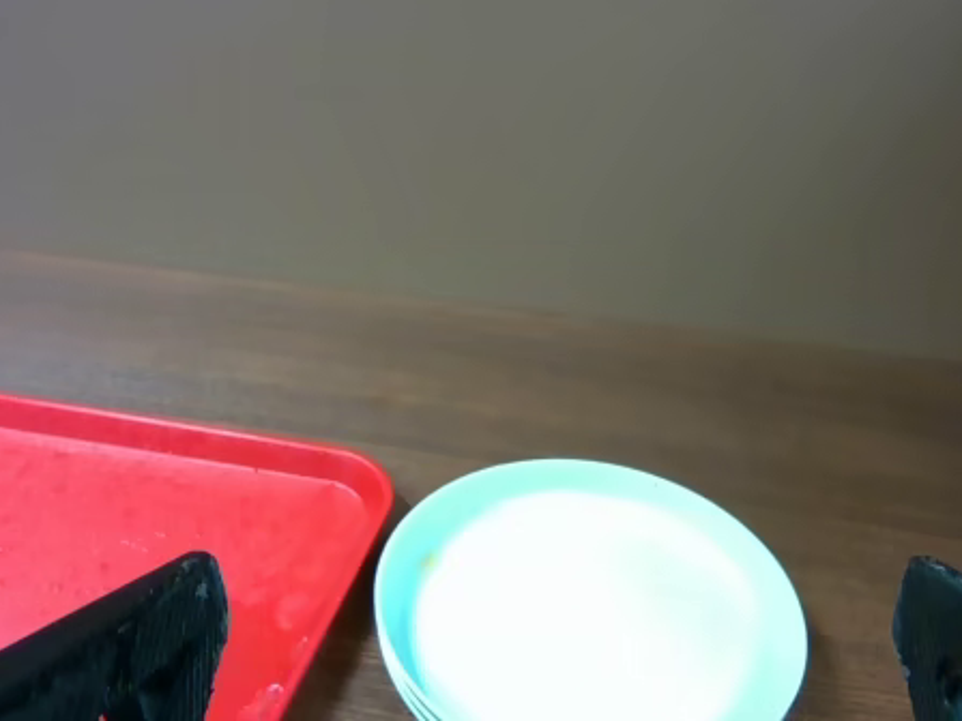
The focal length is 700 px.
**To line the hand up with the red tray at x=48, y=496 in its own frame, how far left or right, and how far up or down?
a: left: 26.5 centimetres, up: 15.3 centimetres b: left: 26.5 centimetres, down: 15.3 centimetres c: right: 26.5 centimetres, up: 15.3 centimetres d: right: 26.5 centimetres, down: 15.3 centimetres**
b

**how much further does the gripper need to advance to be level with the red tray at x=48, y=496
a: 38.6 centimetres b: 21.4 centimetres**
b

